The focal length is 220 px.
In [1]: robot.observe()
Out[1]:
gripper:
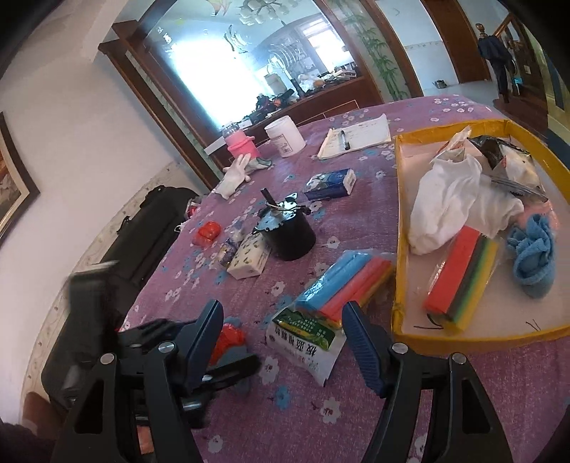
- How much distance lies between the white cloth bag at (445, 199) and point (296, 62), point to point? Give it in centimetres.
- approximately 140.7cm
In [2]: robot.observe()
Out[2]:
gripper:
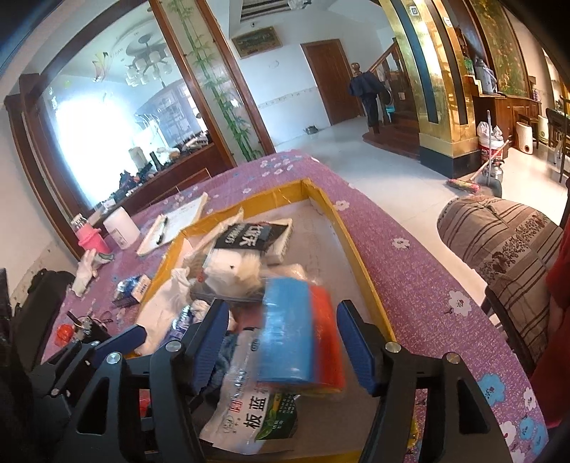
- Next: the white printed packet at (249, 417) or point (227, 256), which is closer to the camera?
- the white printed packet at (249, 417)
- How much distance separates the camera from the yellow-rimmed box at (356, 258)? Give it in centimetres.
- approximately 15.7cm
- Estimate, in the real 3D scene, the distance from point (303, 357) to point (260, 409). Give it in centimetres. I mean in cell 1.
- approximately 6.5cm
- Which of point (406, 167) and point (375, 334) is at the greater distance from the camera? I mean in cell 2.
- point (406, 167)
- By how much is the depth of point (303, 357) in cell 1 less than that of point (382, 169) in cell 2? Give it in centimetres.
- 175.2cm
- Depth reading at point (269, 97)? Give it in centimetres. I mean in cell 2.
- approximately 364.5cm
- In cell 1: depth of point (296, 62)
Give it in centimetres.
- approximately 100.9cm
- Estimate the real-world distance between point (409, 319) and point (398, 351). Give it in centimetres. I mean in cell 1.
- approximately 9.2cm
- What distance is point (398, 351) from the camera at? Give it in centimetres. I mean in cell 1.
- approximately 6.9cm
